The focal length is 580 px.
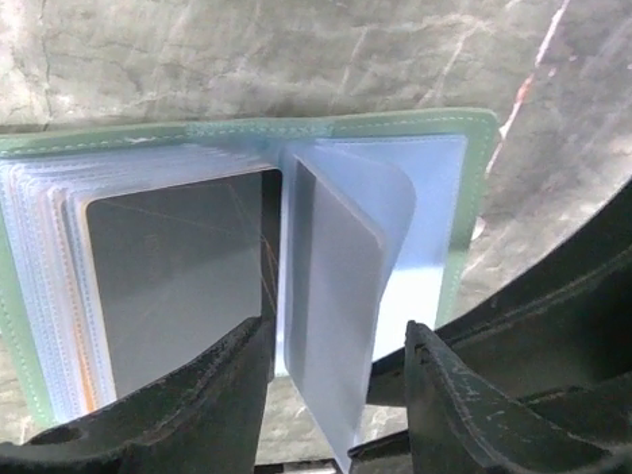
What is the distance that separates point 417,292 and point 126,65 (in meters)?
0.134

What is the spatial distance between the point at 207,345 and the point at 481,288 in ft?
0.402

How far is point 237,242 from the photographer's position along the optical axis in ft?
0.577

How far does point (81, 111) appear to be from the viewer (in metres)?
0.159

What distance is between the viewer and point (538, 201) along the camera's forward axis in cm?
23.2

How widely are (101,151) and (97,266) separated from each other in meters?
0.032

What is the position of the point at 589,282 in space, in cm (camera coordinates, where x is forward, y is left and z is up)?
(13.5, -6.6, -1.1)

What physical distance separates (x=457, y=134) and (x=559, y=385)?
3.50 inches

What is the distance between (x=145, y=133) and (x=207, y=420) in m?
0.097

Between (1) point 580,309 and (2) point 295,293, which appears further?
(2) point 295,293

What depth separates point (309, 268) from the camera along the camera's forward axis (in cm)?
17.7

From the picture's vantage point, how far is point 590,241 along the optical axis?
0.460 feet

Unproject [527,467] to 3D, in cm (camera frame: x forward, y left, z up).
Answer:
(5.7, -2.2, -2.4)

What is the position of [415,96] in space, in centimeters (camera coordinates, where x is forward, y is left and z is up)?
(18.8, -3.2, 4.5)

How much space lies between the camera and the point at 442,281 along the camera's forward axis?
233 millimetres

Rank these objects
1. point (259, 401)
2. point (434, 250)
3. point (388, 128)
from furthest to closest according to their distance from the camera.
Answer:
point (434, 250) → point (388, 128) → point (259, 401)

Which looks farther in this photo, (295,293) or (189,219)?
(295,293)

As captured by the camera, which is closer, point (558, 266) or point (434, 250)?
point (558, 266)

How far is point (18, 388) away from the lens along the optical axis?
7.73 inches

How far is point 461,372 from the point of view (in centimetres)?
10.3

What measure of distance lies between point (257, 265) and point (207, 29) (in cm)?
7.0

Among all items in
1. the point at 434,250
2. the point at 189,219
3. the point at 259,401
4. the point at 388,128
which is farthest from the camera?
the point at 434,250

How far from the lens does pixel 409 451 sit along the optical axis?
0.459ft
